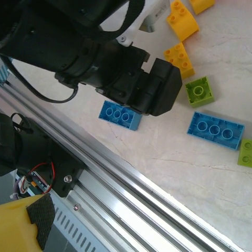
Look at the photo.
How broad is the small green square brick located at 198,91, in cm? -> 3.2cm
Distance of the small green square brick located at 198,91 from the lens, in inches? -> 11.1in
